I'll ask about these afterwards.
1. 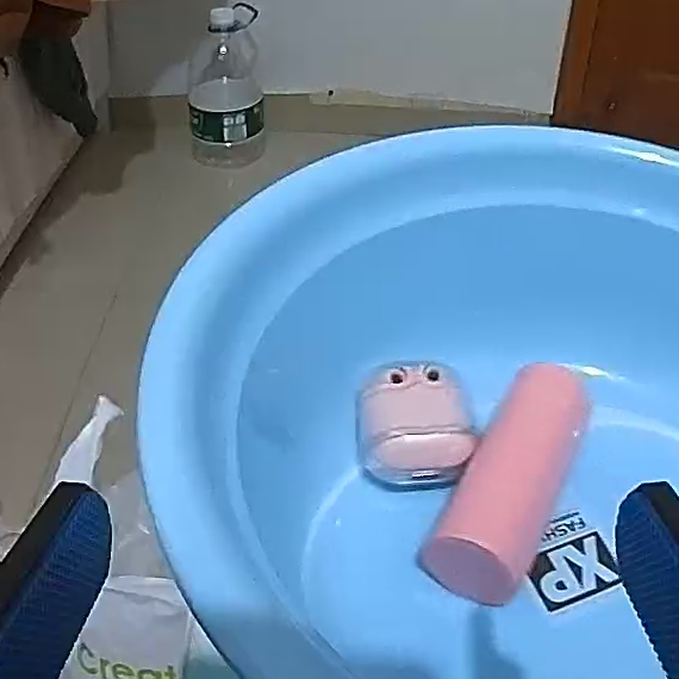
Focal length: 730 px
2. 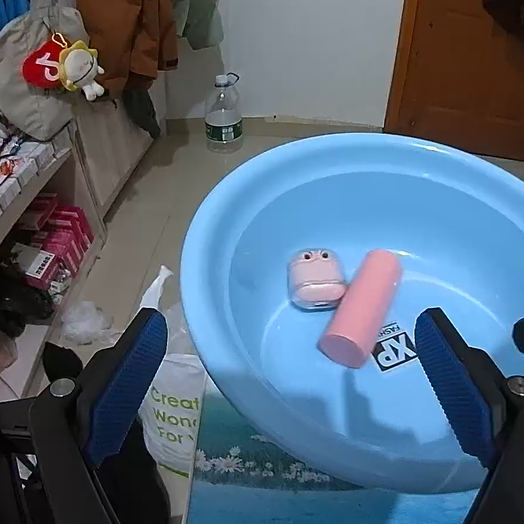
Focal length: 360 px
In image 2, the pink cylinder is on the right.
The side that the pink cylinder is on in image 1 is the right.
